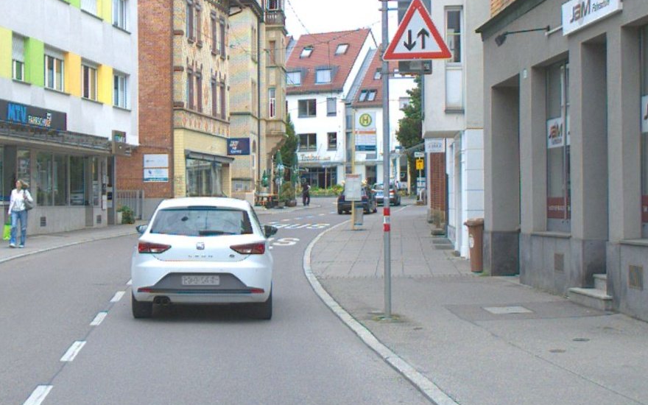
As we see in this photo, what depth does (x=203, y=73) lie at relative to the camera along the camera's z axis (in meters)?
60.1

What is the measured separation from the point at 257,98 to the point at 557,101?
57617 mm

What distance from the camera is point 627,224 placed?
14337 mm

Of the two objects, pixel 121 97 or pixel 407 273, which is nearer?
pixel 407 273

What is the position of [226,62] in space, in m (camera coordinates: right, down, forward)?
(-5.38, -7.38, 65.29)

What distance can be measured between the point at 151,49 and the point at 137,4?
731 centimetres

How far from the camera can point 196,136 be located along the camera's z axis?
58011 millimetres

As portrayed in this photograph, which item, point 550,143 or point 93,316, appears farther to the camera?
point 550,143

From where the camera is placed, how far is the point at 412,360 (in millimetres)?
11100

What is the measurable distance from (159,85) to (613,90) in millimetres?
43049

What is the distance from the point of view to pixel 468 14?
83.8ft

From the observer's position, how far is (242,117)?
236 ft

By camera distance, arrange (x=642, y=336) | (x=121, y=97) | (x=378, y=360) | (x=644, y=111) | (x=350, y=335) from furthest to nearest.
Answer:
(x=121, y=97)
(x=644, y=111)
(x=350, y=335)
(x=642, y=336)
(x=378, y=360)

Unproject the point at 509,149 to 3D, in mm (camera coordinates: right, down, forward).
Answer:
(3201, -875, 21009)

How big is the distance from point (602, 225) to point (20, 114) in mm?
21325

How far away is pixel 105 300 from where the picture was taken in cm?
1682

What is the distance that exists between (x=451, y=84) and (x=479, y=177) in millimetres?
2204

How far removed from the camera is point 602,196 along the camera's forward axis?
51.9ft

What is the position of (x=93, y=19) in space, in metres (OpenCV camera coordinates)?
(-8.45, -6.41, 43.06)

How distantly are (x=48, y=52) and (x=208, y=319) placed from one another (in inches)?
1037

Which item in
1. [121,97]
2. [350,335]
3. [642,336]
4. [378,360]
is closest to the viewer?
[378,360]

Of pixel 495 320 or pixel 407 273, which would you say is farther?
pixel 407 273

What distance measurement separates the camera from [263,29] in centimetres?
7639
